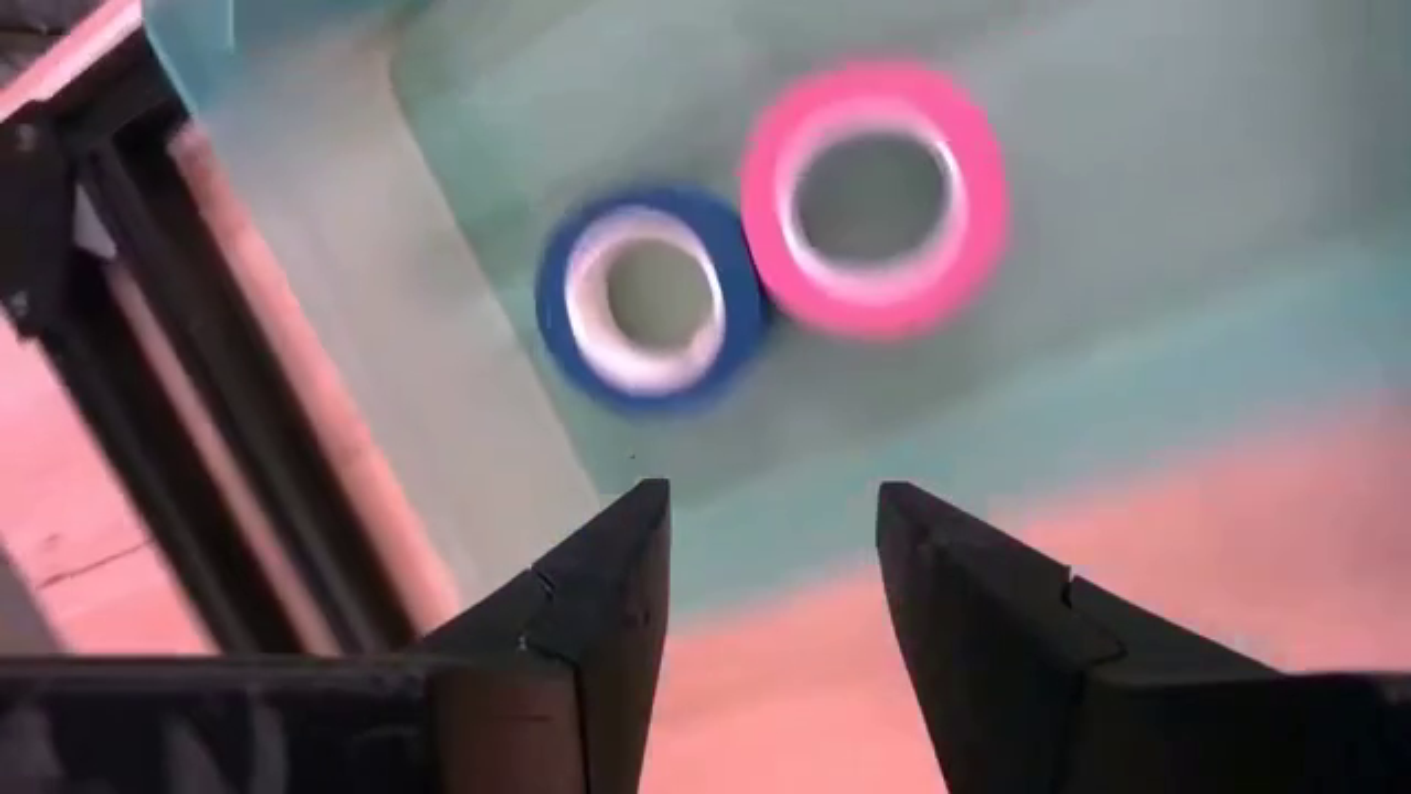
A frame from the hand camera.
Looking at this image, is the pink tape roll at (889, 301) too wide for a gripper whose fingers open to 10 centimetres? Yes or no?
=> No
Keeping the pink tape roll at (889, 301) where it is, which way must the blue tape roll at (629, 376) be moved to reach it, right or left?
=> right
